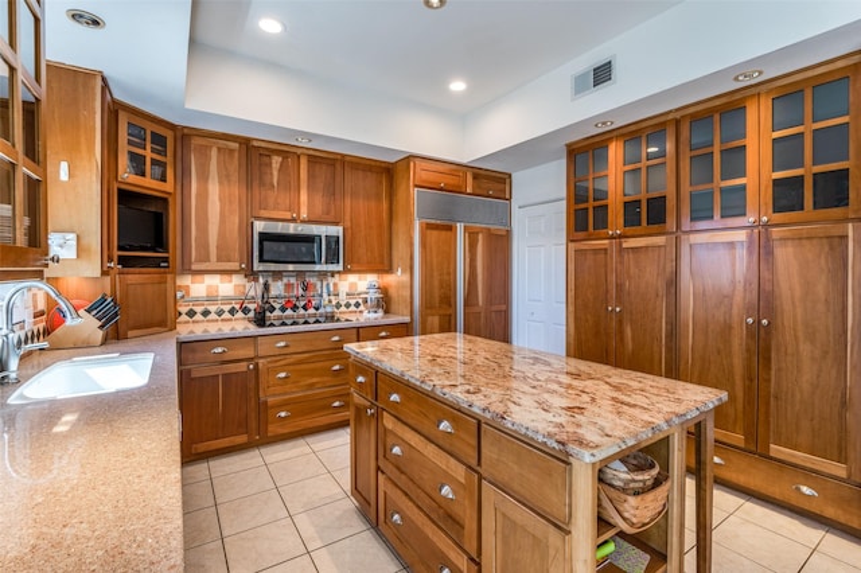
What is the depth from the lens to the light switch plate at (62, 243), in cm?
228.3
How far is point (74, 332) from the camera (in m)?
2.318
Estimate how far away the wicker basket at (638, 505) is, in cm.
113.3
